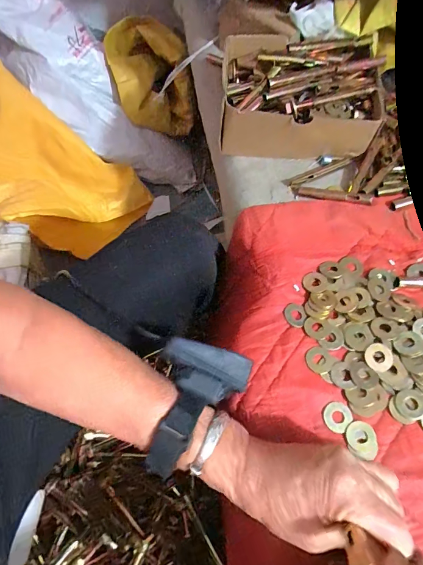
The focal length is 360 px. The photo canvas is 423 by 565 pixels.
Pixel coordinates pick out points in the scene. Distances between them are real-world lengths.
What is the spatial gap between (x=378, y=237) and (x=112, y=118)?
0.768 meters

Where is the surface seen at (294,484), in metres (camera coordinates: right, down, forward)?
(0.055, 0.134, 0.237)

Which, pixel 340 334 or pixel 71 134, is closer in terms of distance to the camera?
pixel 340 334

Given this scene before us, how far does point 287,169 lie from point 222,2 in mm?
407

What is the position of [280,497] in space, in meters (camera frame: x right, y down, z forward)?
(0.045, 0.143, 0.236)

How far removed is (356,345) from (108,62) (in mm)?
974

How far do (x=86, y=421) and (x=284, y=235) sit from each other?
266mm

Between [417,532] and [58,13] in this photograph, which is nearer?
[417,532]

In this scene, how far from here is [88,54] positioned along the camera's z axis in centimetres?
90.6

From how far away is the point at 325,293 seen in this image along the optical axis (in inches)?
14.17

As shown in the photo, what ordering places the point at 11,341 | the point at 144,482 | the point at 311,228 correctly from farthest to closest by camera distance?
the point at 144,482
the point at 311,228
the point at 11,341

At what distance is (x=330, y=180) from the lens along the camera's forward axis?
0.445 metres

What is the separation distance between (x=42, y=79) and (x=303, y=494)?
101.4cm

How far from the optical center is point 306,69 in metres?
0.434

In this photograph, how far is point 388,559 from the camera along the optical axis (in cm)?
21.3

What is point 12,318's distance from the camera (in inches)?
9.18

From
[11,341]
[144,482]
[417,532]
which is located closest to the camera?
[11,341]

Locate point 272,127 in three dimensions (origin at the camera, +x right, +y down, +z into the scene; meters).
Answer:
(0.072, -0.183, 0.420)

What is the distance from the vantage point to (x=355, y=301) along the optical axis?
351mm

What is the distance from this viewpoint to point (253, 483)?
243 millimetres

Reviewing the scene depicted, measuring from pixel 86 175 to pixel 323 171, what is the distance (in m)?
0.669

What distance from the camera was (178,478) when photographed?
1.457 ft

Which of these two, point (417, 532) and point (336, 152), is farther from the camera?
point (336, 152)
